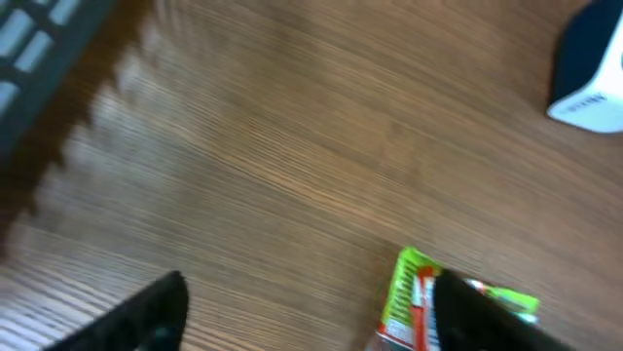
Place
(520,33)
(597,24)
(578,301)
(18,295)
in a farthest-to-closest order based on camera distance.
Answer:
(520,33)
(578,301)
(597,24)
(18,295)

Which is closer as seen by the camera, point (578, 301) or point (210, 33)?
point (210, 33)

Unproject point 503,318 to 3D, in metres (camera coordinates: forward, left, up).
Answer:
(0.063, -0.039, -0.029)

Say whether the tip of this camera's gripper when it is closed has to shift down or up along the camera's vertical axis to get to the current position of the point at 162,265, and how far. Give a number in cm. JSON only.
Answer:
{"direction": "down", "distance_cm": 3.5}

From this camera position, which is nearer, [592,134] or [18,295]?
[18,295]

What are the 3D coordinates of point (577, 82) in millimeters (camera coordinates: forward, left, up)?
(293, -249, 88)

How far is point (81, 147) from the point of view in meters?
0.242

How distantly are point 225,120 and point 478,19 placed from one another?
0.926 ft

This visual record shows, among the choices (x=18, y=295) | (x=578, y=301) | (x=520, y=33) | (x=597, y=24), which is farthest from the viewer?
(x=520, y=33)

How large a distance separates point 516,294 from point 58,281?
37.9cm

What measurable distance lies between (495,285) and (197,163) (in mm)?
291

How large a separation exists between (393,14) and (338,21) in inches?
2.33

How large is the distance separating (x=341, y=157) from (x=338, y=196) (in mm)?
35

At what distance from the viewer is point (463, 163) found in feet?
0.998

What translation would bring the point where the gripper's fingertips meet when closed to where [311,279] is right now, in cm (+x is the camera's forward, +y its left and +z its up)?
(16.8, 0.0, -5.2)

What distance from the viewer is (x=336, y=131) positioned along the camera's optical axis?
0.284 meters

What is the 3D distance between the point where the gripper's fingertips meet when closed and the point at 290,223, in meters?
0.171

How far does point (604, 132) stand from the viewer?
13.48 inches

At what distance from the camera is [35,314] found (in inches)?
8.77

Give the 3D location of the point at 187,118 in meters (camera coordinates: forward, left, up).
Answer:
(0.260, 0.103, 0.048)

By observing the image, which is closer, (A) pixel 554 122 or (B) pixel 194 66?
(B) pixel 194 66

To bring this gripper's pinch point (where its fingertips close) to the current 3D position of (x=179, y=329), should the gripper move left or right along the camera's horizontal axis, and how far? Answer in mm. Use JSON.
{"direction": "left", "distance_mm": 37}

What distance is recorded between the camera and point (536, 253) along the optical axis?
1.008ft

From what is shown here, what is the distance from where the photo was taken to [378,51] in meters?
0.302

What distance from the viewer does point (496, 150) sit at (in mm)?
313

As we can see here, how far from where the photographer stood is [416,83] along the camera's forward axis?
1.002 ft

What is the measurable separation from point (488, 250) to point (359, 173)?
0.145 m
